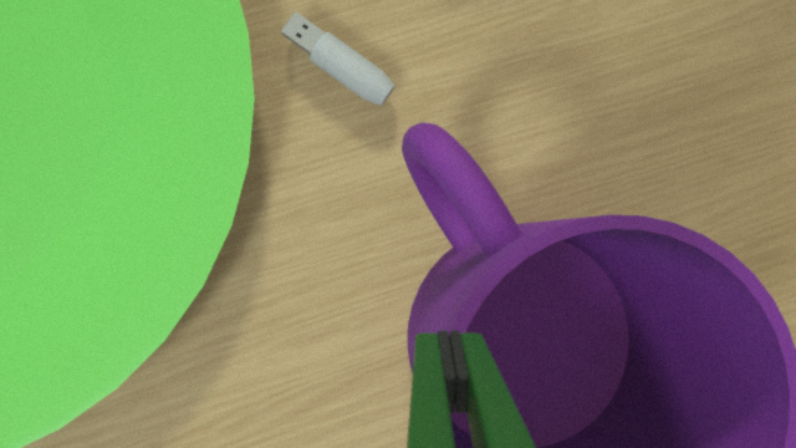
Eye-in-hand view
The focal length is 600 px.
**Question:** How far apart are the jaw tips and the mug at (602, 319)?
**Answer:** 4.1in

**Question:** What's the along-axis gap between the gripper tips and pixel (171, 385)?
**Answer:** 2.7in

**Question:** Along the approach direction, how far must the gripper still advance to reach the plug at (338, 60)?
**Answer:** 3.7in

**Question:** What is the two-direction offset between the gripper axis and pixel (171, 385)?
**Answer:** 3.3in left / 2.0in down

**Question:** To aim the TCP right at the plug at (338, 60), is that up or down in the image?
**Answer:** Up

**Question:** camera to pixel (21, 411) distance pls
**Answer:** 7.1in

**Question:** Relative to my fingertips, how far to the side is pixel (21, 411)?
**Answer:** 4.8in left

